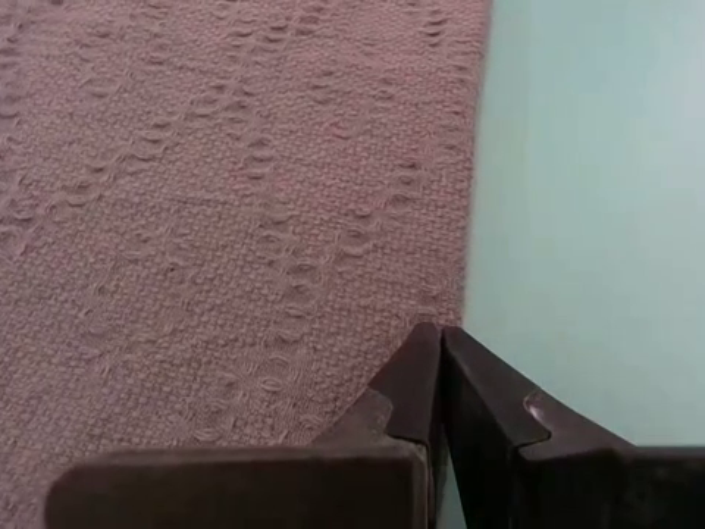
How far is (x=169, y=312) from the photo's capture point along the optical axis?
4.99 inches

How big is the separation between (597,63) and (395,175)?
0.07 metres

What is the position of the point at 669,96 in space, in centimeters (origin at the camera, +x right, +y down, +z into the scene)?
(9.6, -5.1, 13.6)

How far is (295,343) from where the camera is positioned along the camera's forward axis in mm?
121

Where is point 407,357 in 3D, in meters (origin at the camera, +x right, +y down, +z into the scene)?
(0.010, 0.017, 0.086)

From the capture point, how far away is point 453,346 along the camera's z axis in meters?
0.09

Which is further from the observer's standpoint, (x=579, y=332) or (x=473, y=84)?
(x=473, y=84)

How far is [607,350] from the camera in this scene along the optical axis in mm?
106

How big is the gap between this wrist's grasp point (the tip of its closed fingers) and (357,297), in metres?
0.03

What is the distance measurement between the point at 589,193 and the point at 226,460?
11.9cm

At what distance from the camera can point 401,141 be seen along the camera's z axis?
144mm

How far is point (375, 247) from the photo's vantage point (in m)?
0.13

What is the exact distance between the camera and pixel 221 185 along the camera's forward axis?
0.464ft

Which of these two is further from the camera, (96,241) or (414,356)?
(96,241)

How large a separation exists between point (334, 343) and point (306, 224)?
35 mm

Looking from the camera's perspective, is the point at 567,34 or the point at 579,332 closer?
the point at 579,332

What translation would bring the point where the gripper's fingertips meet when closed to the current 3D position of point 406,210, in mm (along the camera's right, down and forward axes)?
(-5, -35, 26)

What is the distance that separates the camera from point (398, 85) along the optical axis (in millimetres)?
153

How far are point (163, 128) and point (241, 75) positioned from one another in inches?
1.19

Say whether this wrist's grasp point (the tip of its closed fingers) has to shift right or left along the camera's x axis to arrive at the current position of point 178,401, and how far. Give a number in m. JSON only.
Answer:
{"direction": "left", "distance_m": 0.061}

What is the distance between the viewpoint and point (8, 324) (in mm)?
129

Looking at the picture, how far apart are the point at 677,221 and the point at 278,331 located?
0.357 ft

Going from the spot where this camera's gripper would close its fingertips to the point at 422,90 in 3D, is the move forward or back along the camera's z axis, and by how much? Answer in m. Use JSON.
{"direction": "forward", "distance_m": 0.043}

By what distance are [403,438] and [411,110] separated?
11.4cm

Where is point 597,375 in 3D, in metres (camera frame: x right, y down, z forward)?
(0.056, 0.025, 0.104)
